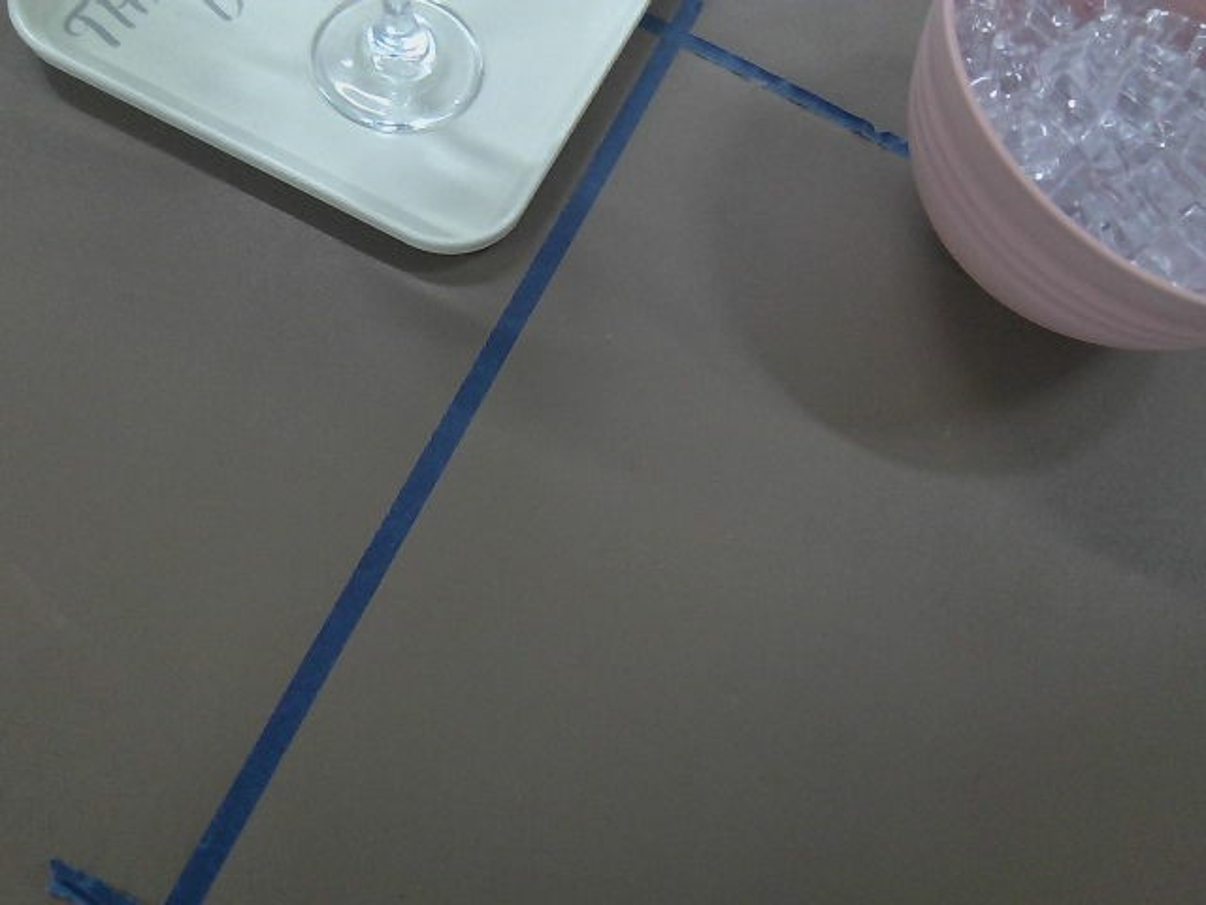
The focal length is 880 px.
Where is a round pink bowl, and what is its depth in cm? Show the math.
Pixel: (1020, 246)
Opposite edges: (913, 81), (1140, 348)
Span in pixels = √((1140 − 913)² + (348 − 81)²) = 350 px
Physical span ≈ 13.1 cm
Distance = focal length × physical span ÷ span in pixels = 880 × 13.1 ÷ 350 = 32.9 cm
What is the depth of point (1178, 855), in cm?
32.1
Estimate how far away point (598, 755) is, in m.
0.301
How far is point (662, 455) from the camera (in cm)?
33.7
